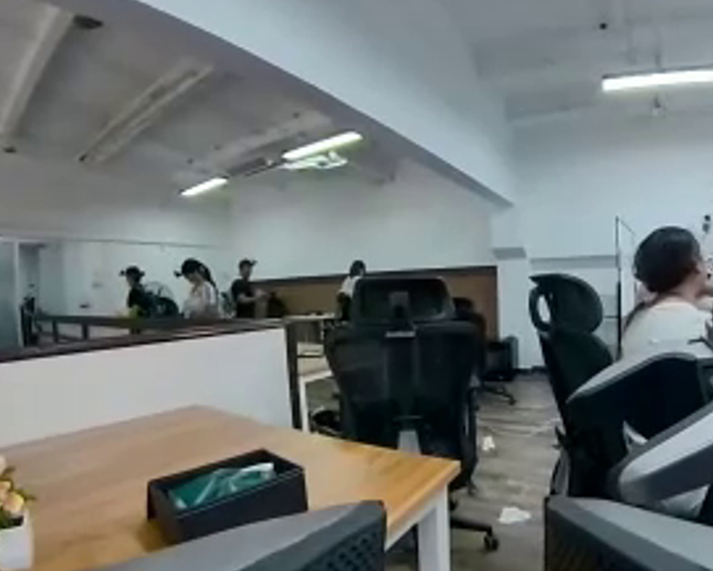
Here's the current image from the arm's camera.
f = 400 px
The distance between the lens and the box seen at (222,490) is 555 mm.
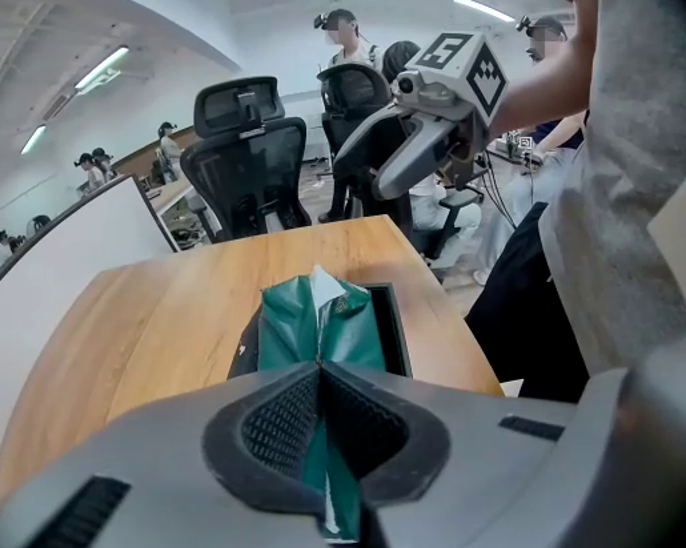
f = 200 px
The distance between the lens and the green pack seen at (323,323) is 129 mm.
